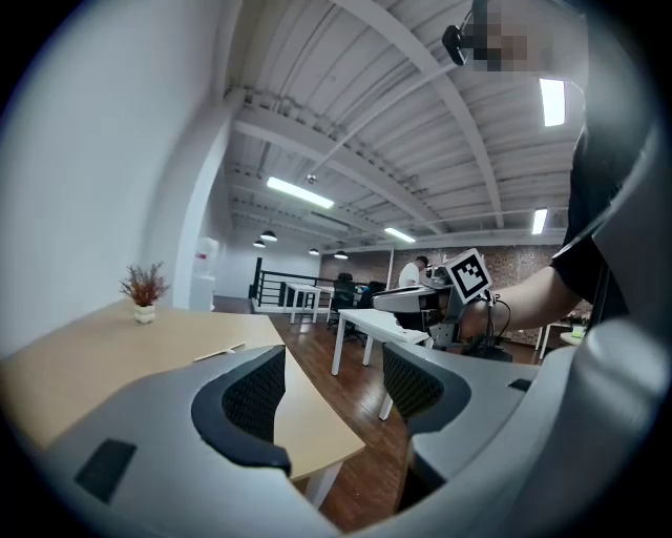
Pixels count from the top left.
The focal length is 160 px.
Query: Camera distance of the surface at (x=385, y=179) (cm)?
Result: roughly 246.4 cm
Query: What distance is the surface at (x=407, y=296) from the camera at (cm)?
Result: roughly 22.6 cm
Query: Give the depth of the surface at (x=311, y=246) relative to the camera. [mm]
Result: roughly 6095 mm
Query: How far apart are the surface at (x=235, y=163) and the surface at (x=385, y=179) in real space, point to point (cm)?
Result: roughly 287.2 cm
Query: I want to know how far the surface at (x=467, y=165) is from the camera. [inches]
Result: roughly 67.5 in
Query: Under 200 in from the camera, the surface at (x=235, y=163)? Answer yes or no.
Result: yes
